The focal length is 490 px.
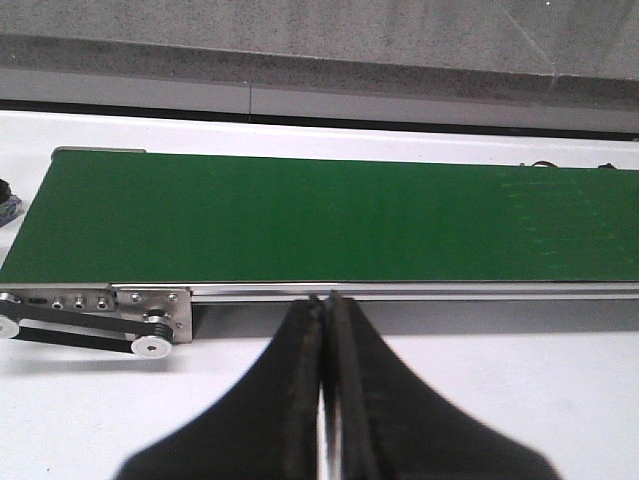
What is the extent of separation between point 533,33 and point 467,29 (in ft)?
0.325

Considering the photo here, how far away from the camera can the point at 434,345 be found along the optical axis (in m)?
0.415

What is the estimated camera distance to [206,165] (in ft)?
1.455

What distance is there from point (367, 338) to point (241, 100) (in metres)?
0.547

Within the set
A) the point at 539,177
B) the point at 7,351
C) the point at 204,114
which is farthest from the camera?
the point at 204,114

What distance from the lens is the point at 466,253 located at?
398 millimetres

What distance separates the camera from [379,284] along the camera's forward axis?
1.211ft

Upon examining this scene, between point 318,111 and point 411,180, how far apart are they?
21.3cm

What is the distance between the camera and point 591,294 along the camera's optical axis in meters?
0.395

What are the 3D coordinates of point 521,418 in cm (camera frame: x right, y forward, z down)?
(15.3, 37.5, 15.2)

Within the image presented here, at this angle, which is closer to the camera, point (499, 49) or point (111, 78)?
point (111, 78)

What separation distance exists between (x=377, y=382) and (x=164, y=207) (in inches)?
13.78

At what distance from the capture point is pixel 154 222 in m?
0.385

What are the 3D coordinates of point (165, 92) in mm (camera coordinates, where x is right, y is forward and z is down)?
(-186, 589, -150)

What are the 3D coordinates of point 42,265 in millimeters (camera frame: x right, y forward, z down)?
(-193, 344, 33)

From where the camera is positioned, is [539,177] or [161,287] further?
[539,177]

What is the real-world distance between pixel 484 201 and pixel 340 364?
0.390 meters

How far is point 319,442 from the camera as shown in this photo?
232 mm

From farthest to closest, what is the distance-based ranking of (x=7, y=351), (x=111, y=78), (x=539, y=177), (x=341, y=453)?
(x=111, y=78) > (x=539, y=177) > (x=7, y=351) > (x=341, y=453)

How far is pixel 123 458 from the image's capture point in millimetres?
324

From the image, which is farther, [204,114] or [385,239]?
[204,114]

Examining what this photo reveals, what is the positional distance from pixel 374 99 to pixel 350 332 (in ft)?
1.798

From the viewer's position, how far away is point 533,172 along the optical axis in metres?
0.487
